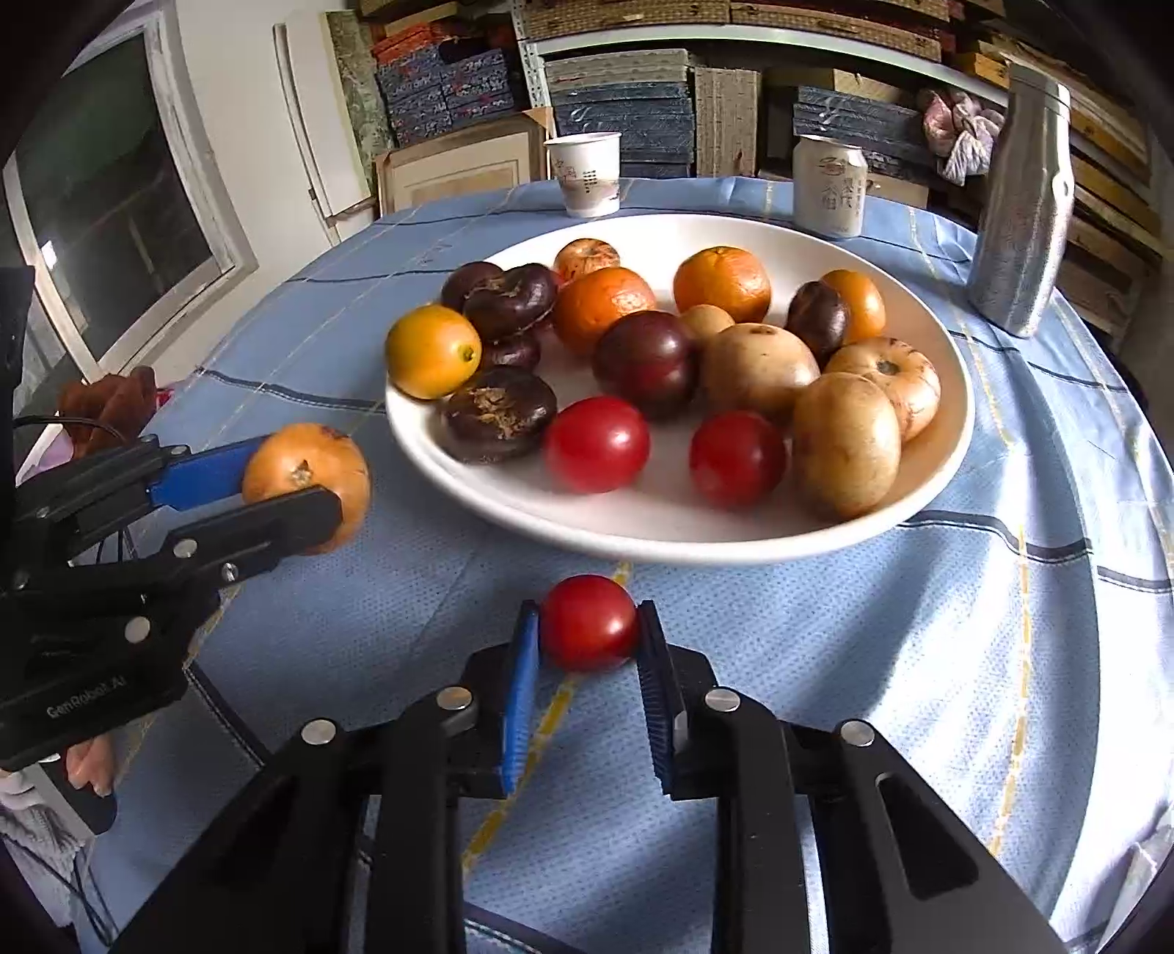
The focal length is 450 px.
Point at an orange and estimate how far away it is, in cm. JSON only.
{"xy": [723, 276], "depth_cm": 17.5}
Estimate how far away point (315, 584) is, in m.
0.16
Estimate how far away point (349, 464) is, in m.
0.13
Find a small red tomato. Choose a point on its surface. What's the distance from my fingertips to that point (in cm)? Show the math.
Where the fingertips would meet: at (593, 625), depth ≈ 12.9 cm
Small red tomato: at (735, 452), depth ≈ 12.4 cm
Forward = object depth − fingertip depth = 12.4 − 12.9 = -0.5 cm
Right of the fingertips ≈ 4.1 cm
Down from the fingertips ≈ -5.0 cm
Total distance = √(forward² + right² + down²) = √((-0.5)² + 4.1² + (-5.0)²) = 6.5 cm
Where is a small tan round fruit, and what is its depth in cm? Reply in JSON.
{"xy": [845, 428], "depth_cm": 10.4}
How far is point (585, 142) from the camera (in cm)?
31.2
